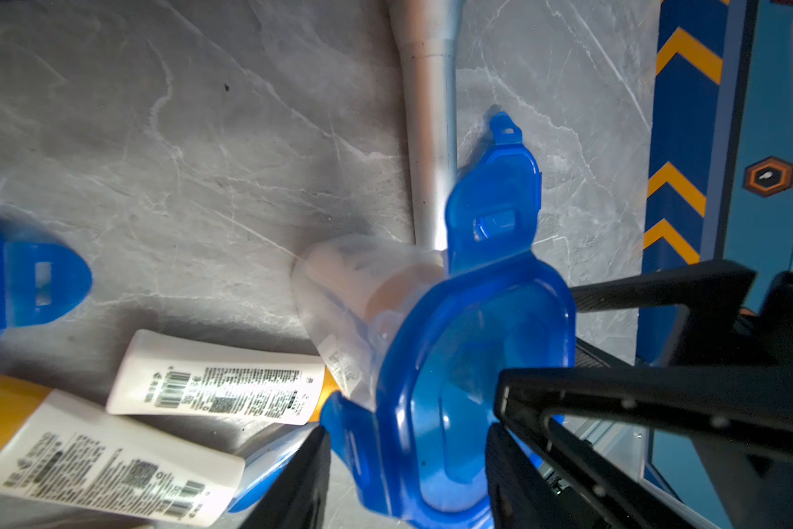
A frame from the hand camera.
**Question:** Alignment to the blue lid at (48, 282), two components please: lateral and vertical. Round it. Answer in a sentence.
**Answer:** For the TCP to aim directly at the blue lid at (48, 282), the required in-plane correction is 6 in to the left and 1 in up.

**Question:** Along the gripper's pointing direction, how far is the fingertip plane from the blue lid at (48, 282)? Round it. Answer in a sentence.
**Answer:** The forward distance from the fingertips along the gripper's pointing direction to the blue lid at (48, 282) is 2 in.

